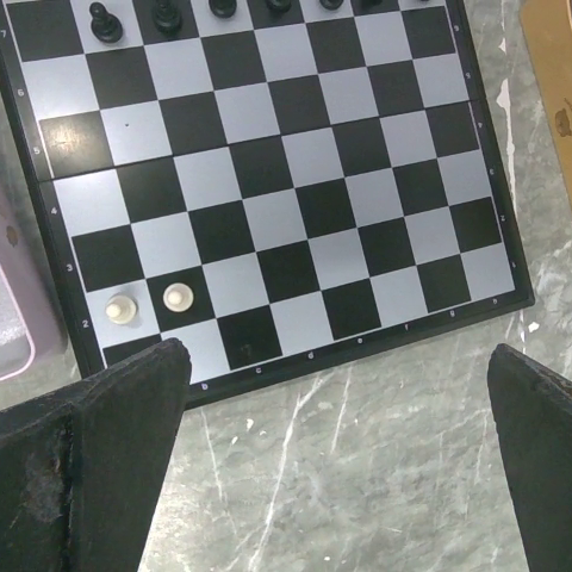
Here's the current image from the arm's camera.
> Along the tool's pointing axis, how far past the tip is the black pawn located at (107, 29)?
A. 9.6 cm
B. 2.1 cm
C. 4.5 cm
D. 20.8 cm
D.
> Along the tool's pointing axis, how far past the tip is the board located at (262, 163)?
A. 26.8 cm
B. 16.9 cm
B.
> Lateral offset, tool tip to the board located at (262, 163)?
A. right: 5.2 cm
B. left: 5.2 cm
B.
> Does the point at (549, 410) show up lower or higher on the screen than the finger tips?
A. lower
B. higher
A.
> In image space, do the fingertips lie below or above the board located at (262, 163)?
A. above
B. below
B.
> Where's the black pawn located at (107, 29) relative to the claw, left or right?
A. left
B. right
A.
